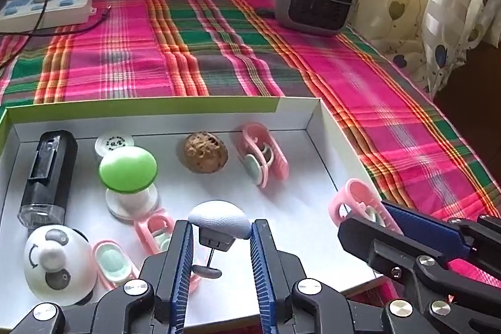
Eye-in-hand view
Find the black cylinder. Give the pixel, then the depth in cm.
(49, 177), 15.7 cm
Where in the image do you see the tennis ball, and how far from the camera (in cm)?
No tennis ball in view
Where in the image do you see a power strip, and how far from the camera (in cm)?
(67, 12), 32.2 cm
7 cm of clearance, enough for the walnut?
Yep
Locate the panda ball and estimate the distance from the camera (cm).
(56, 263), 12.6 cm
